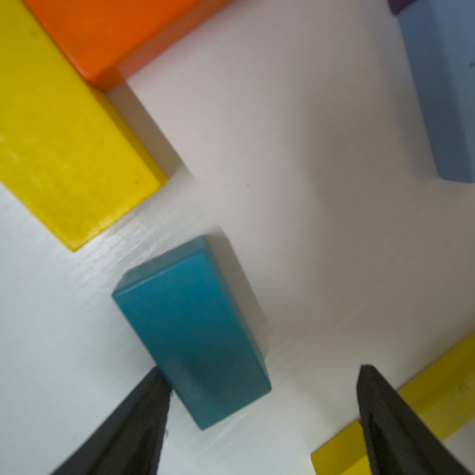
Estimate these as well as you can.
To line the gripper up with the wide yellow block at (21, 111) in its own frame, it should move 5.9 cm to the left and 8.4 cm up.
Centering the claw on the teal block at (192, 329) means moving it 2.3 cm to the left and 2.1 cm up.
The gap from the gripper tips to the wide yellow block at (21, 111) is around 10.3 cm.
